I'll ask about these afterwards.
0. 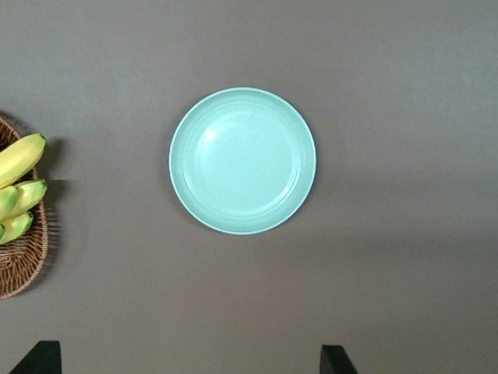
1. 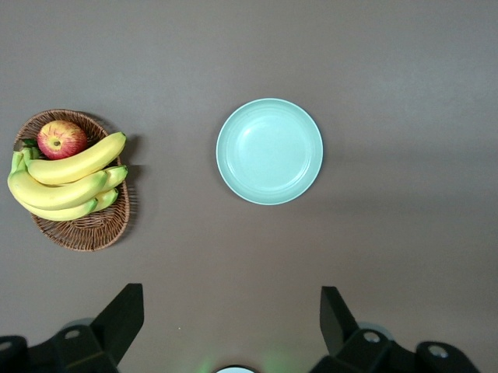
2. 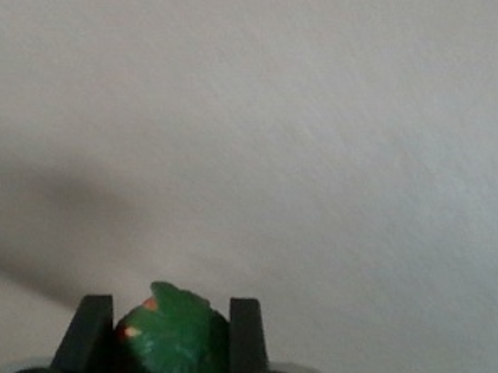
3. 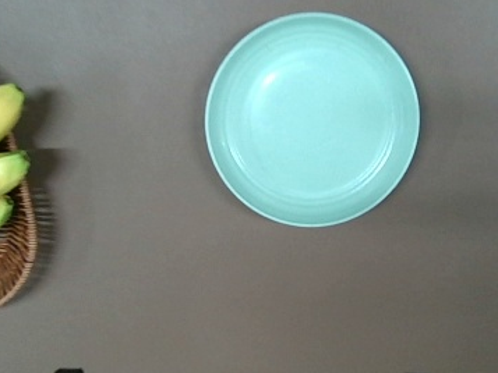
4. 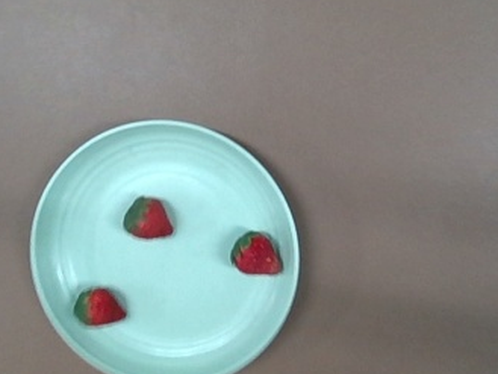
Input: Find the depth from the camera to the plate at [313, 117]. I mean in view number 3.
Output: About 51.8 centimeters
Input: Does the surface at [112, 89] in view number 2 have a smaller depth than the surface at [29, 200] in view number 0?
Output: Yep
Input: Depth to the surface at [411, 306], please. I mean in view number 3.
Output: About 55.8 centimeters
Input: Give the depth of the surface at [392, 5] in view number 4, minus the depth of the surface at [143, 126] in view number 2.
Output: 22.0 centimeters
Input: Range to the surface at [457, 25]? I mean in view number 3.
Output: About 49.3 centimeters
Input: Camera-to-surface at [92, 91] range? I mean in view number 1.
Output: About 57.0 centimeters
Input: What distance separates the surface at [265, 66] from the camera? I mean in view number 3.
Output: About 50.9 centimeters
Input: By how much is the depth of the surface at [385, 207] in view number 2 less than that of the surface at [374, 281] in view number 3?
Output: 33.5 centimeters
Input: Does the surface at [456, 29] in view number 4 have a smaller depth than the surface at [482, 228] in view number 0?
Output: Yep
